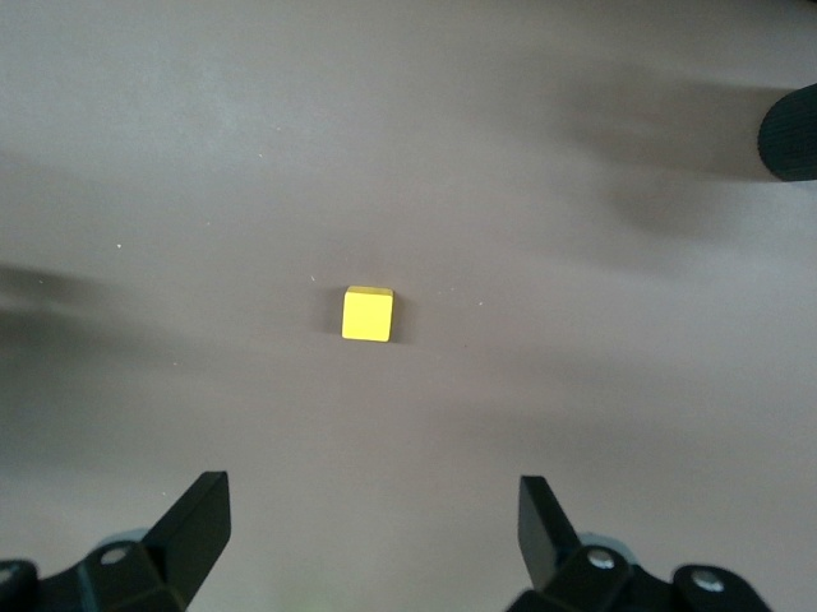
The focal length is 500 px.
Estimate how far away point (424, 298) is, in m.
0.565
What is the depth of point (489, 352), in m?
0.578
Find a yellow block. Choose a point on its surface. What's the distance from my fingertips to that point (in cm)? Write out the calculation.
Where the fingertips would meet: at (379, 487), depth ≈ 16.4 cm
Yellow block: at (367, 305), depth ≈ 51.6 cm
Ahead = object depth − fingertip depth = 51.6 − 16.4 = 35.2 cm
Right of the fingertips ≈ -3.6 cm
Down from the fingertips ≈ -6.2 cm
Distance = √(ahead² + right² + down²) = √(35.2² + (-3.6)² + (-6.2)²) = 35.9 cm
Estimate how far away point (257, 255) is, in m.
0.555
